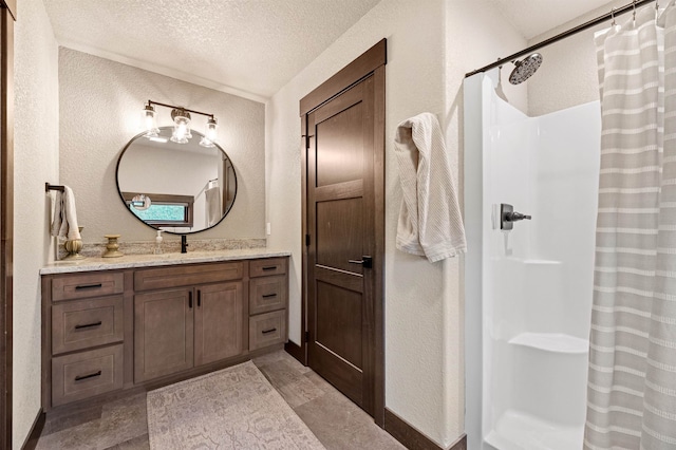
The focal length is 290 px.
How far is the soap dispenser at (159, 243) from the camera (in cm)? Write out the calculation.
Edge pixels: (158, 230), (158, 254)
Physical size ≈ 20.8 cm
Apparent size = 254 - 230 = 24 px
Distance = focal length × physical size / apparent size = 290 × 20.8 / 24 = 251.3 cm
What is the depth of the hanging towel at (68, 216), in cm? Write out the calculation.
Edge pixels: (63, 185), (72, 240)
Physical size ≈ 35.8 cm
Apparent size = √((72 - 63)² + (240 - 185)²) = 56 px
Distance = focal length × physical size / apparent size = 290 × 35.8 / 56 = 185.4 cm
